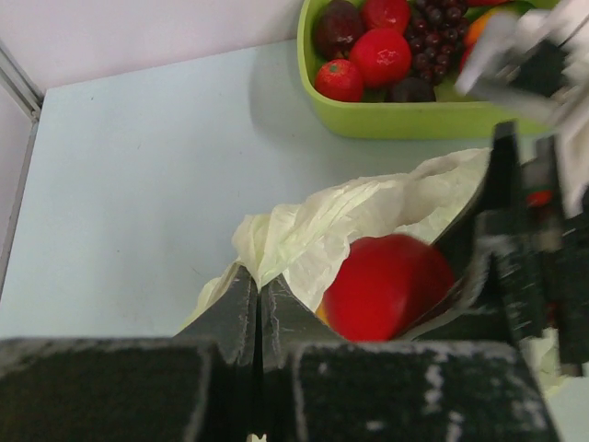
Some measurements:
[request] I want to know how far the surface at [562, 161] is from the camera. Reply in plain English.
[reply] Roughly 15.8 centimeters.
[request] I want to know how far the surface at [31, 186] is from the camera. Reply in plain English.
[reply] Roughly 52.7 centimeters.
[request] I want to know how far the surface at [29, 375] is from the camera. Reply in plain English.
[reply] Roughly 3.1 centimeters.
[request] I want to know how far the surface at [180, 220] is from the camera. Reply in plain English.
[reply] Roughly 48.2 centimeters.
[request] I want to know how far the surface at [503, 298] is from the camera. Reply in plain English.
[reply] Roughly 15.3 centimeters.
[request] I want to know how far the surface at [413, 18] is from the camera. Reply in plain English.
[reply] Roughly 57.2 centimeters.
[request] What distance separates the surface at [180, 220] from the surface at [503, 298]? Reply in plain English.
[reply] I get 39.6 centimeters.
